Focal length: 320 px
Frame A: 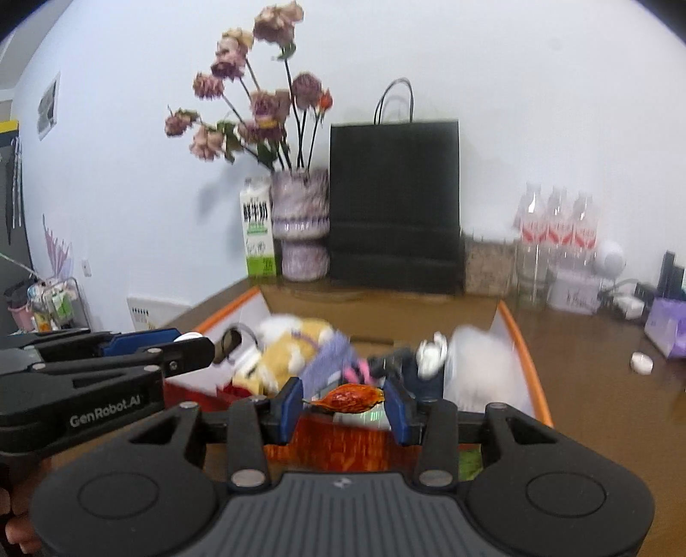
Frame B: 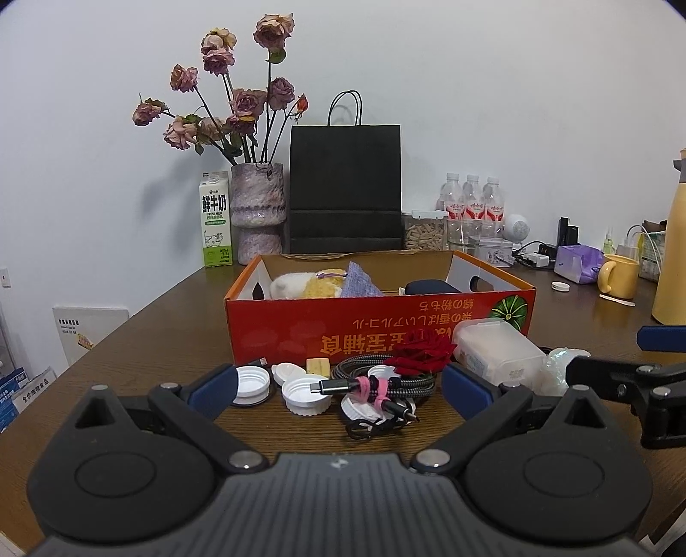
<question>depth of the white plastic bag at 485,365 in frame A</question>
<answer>Its depth is about 243 millimetres.</answer>
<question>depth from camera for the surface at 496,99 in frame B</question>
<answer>Looks like 718 millimetres.</answer>
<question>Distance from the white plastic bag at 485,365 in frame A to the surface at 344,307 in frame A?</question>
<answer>212 millimetres</answer>
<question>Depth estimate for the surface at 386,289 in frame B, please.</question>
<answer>Roughly 523 millimetres.</answer>
